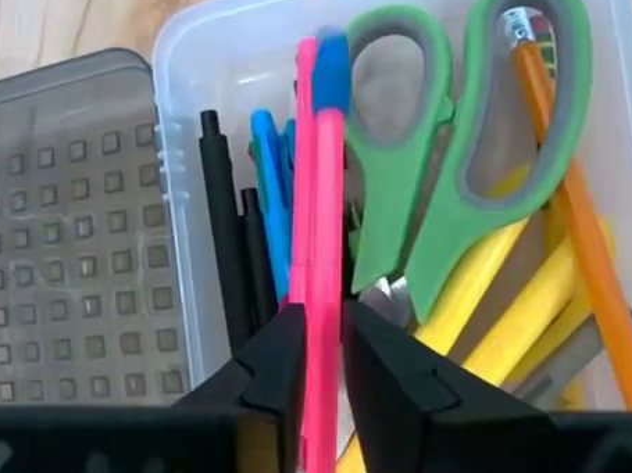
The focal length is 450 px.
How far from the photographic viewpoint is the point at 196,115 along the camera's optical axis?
15.1 cm

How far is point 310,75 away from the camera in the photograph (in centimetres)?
11.4

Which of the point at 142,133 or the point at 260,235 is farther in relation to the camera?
the point at 142,133

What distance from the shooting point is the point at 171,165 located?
140 mm

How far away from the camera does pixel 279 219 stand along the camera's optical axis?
0.15m

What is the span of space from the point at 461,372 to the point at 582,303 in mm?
75

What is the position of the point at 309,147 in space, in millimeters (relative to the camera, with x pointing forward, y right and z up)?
(109, -2, 21)

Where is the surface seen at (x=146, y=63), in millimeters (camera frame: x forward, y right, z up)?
(186, -72, 73)

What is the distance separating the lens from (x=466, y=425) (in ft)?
0.16

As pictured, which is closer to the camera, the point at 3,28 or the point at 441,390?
the point at 441,390

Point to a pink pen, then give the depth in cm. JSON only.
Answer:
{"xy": [324, 200], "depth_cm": 10.3}

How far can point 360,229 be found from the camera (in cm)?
13.9

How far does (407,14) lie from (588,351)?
0.11 metres

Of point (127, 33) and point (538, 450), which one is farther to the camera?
point (127, 33)

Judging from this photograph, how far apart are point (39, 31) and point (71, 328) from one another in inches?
5.43

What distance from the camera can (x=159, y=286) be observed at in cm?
18.1

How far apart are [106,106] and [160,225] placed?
5.9cm

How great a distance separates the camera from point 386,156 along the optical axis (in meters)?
0.14
